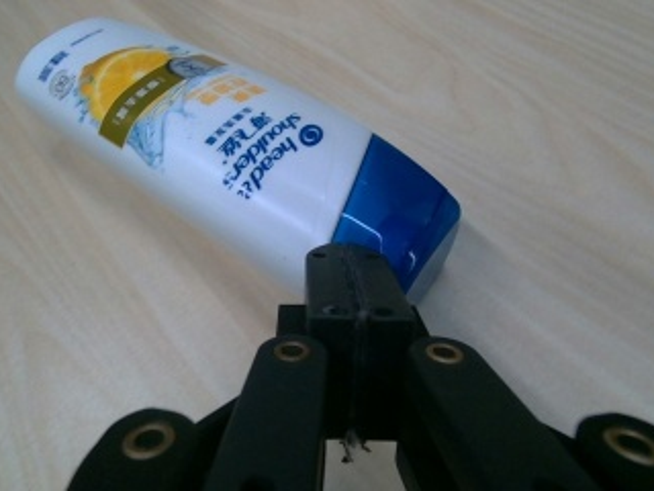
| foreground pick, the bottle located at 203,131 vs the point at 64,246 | The bottle located at 203,131 |
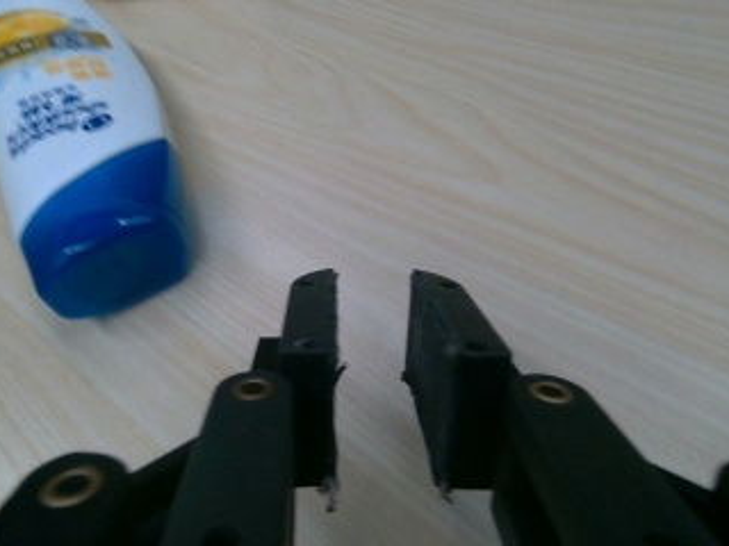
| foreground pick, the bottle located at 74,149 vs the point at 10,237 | The bottle located at 74,149 |
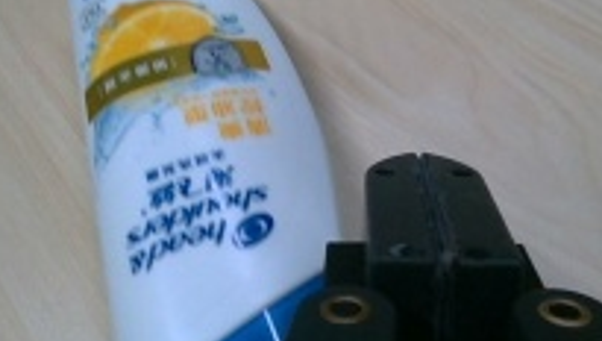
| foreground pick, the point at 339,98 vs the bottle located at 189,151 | The bottle located at 189,151 |
